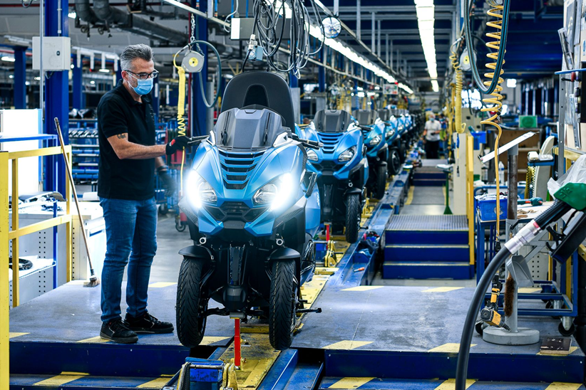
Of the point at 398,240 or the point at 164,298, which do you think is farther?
the point at 398,240

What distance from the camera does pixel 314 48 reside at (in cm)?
1500

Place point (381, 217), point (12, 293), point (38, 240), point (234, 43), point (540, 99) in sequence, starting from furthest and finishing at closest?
point (540, 99) > point (234, 43) > point (381, 217) > point (38, 240) > point (12, 293)

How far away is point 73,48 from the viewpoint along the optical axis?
1559 cm

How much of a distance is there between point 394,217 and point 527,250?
4.19 metres

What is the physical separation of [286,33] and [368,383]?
6408mm

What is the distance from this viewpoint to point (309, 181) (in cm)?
474

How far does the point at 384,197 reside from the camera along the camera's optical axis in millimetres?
11969

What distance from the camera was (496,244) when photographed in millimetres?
4219

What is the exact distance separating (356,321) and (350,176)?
3.33 meters

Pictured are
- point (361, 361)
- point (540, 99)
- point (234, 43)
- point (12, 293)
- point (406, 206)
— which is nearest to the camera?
point (361, 361)

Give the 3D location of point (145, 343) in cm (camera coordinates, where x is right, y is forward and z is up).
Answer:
(-85, 405, -85)

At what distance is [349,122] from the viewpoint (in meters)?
8.38

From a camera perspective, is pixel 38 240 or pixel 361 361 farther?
pixel 38 240

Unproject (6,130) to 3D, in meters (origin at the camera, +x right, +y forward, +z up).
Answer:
(-2.75, 6.79, 0.62)

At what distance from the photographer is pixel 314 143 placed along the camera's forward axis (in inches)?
167

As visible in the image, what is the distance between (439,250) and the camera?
27.8 ft

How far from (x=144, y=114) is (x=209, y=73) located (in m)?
28.3

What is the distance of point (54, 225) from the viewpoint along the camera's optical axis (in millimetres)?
5203

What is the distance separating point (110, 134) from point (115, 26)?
8.78 meters

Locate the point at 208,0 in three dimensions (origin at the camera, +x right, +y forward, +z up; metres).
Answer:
(-0.84, 7.03, 1.94)

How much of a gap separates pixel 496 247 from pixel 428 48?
10869 mm

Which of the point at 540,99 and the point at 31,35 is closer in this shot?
the point at 31,35
